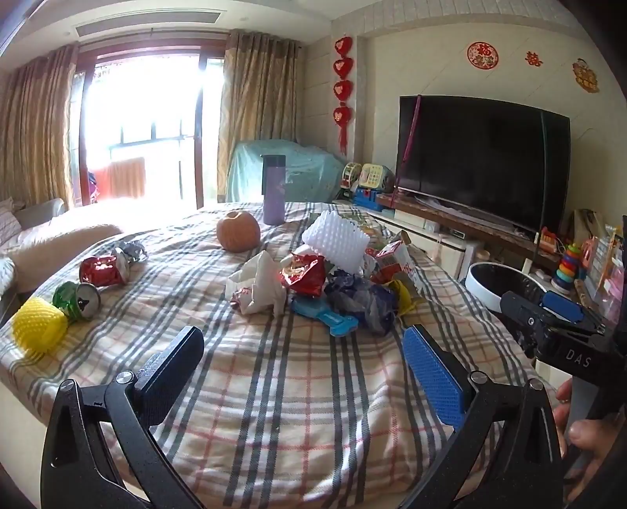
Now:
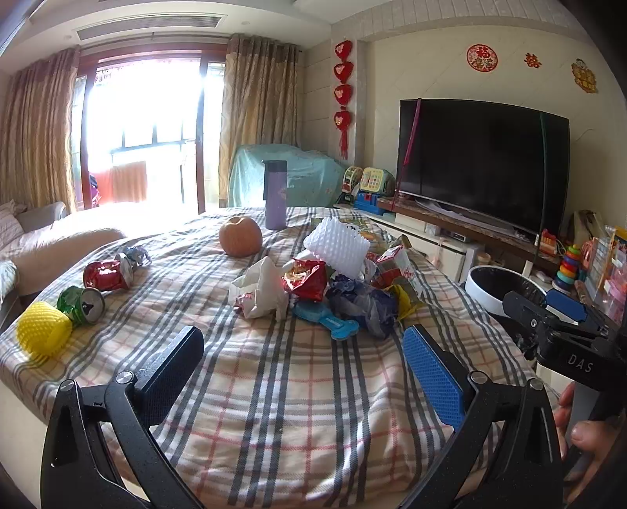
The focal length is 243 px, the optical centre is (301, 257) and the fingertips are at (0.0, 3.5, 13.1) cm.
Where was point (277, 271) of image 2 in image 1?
[275, 266]
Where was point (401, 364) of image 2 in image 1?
[401, 362]
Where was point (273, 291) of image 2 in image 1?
[271, 286]
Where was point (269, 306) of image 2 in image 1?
[266, 301]
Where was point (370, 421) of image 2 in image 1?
[370, 420]
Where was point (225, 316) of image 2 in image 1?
[221, 311]
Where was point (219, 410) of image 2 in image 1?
[215, 407]
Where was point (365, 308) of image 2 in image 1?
[364, 304]
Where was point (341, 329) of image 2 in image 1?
[340, 325]
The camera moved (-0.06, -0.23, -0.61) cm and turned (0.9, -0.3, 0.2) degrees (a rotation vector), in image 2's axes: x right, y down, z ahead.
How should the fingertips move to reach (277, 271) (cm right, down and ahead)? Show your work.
In image 1: (275, 266)
Lens distortion: small
With the camera's turn undone = (275, 266) rotated by (-0.9, 0.3, -0.2) degrees = (276, 270)
Parallax in x = 276 − 277 = -1 px, too small to triangulate
Estimated depth ≈ 31.8 cm
Right of the camera = (x − centre x) × depth ÷ focal length = (277 − 301) × 31.8 ÷ 243 = -3.1 cm
Down from the camera = (y − centre y) × depth ÷ focal length = (271 − 257) × 31.8 ÷ 243 = 1.8 cm
Offset = (right, down, depth) − fingertips = (-3.1, 1.8, 31.8) − (0.0, 3.5, 13.1) = (-3.1, -1.7, 18.7) cm
If I closed now, would that point be between the fingertips? no
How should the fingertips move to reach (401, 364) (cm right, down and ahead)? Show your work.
In image 1: (401, 362)
Lens distortion: too large to triangulate
Estimated depth ≈ 22.6 cm
Right of the camera ≈ 10.7 cm
Down from the camera ≈ 11.5 cm
Offset = (right, down, depth) − fingertips = (10.7, 11.5, 22.6) − (0.0, 3.5, 13.1) = (10.7, 8.0, 9.5) cm
If I closed now, would that point be between the fingertips? no
